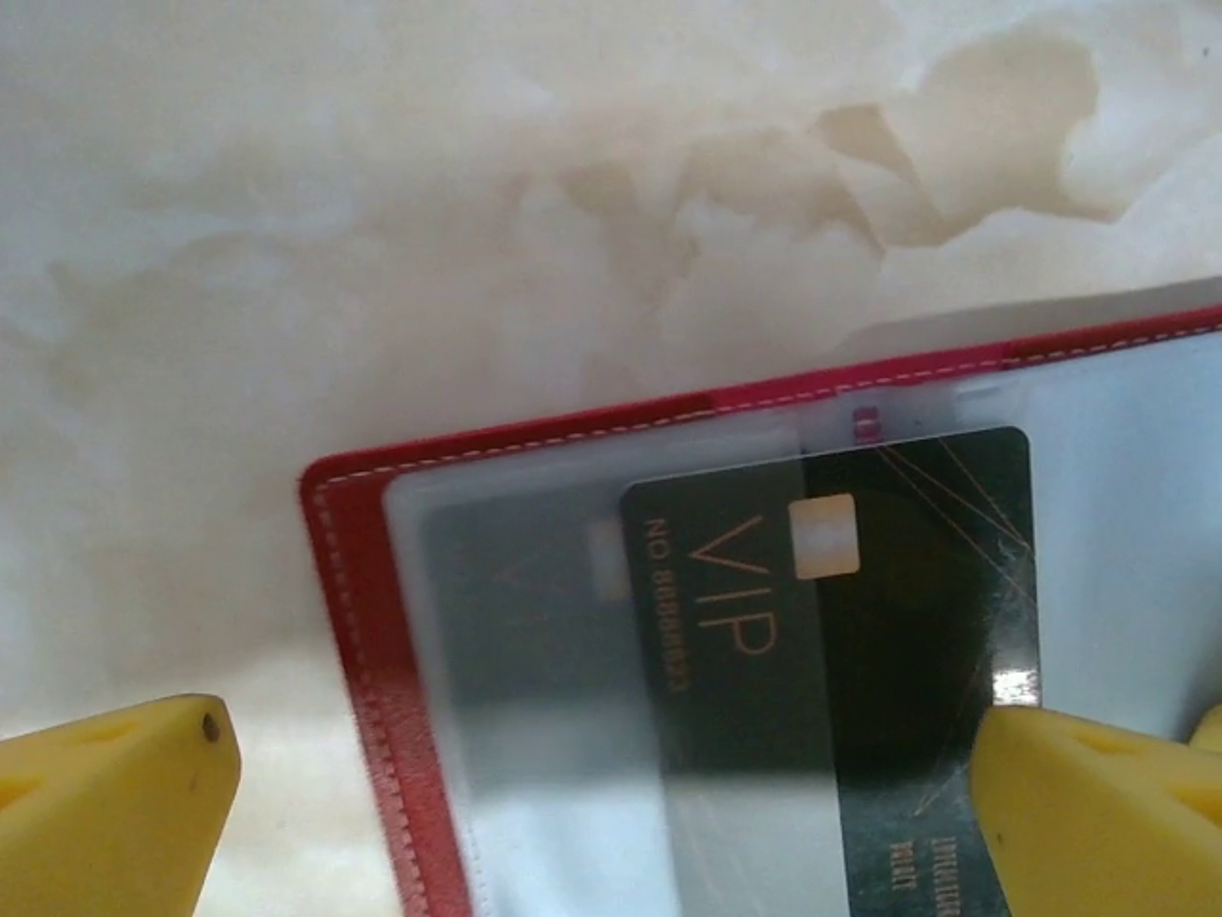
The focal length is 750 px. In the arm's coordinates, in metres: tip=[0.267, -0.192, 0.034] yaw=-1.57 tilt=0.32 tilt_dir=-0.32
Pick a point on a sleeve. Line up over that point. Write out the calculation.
Sleeve: pixel (516, 631)
Going straight down, the gripper lands at: (597, 702)
Offset right in the picture ≈ -0.011 m
Offset up in the picture ≈ 0.011 m
Picture right, in the arm's axes = (cos(yaw), sin(yaw)) = (cos(-1.57), sin(-1.57)) = (0.001, -1.000)
Picture up, in the arm's axes = (-sin(yaw), cos(yaw)) = (1.000, 0.001)
Move = offset right · picture right + offset up · picture up = -0.011 · (0.001, -1.000) + 0.011 · (1.000, 0.001) = (0.011, 0.011) m
Goal = tip + move = (0.267, -0.192) + (0.011, 0.011) = (0.278, -0.181) m
Distance to move = √(0.011² + 0.011²) = 0.016 m
Lined up before moving (within 0.02 m)? 0.016 < 0.02, so yes
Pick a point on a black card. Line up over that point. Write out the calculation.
Black card: pixel (839, 612)
Going straight down, the gripper lands at: (597, 702)
Offset right in the picture ≈ 0.034 m
Offset up in the picture ≈ 0.013 m
Picture right, in the arm's axes = (cos(yaw), sin(yaw)) = (cos(-1.57), sin(-1.57)) = (0.001, -1.000)
Picture up, in the arm's axes = (-sin(yaw), cos(yaw)) = (1.000, 0.001)
Move = offset right · picture right + offset up · picture up = 0.034 · (0.001, -1.000) + 0.013 · (1.000, 0.001) = (0.013, -0.034) m
Goal = tip + move = (0.267, -0.192) + (0.013, -0.034) = (0.280, -0.226) m
Distance to move = √(0.013² + (-0.034)²) = 0.036 m
Lined up before moving (within 0.02 m)? 0.036 ≥ 0.02, so no
